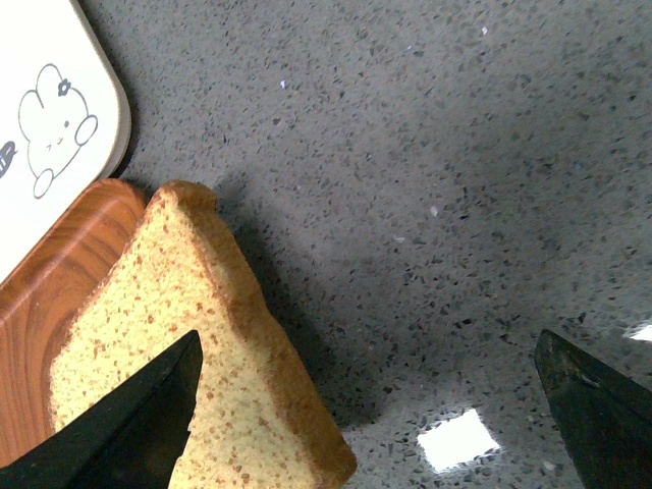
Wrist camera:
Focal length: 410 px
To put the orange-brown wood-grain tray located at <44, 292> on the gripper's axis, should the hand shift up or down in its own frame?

Down.

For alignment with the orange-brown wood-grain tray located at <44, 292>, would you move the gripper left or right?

Left.

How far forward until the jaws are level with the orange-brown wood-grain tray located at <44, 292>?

11.1 centimetres.

